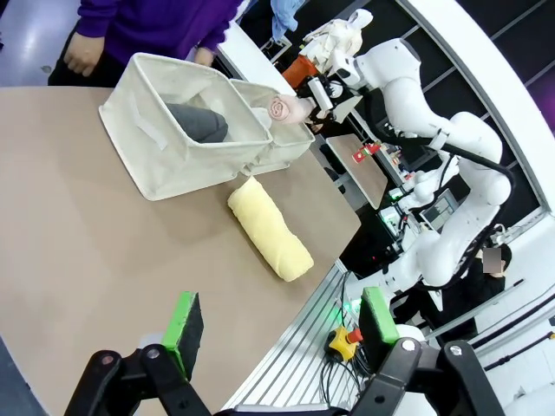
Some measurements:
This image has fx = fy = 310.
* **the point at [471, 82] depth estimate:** 3.26 metres.
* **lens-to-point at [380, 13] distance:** 3.57 metres.
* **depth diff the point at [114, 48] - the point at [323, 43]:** -2.35 metres.
